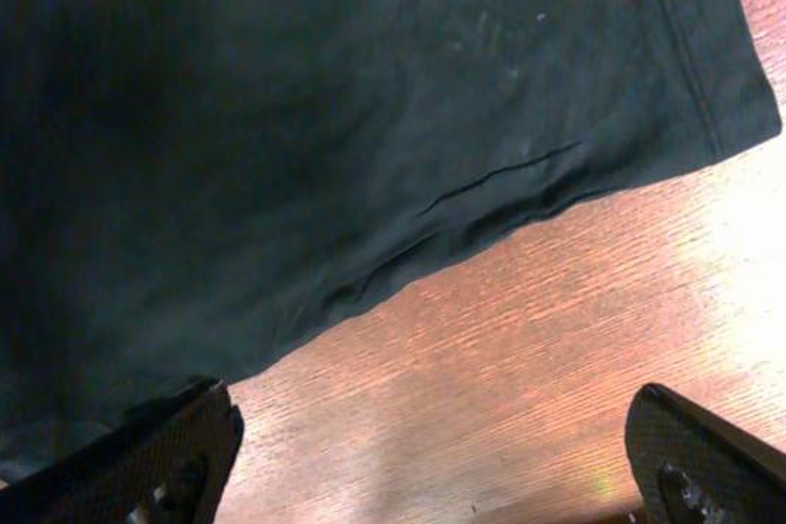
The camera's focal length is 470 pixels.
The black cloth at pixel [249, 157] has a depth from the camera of 227 millimetres.
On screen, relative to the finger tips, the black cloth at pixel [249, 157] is higher.
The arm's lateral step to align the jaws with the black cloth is 88 millimetres left.
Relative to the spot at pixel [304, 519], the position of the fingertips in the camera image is higher.
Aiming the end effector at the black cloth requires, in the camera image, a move up.
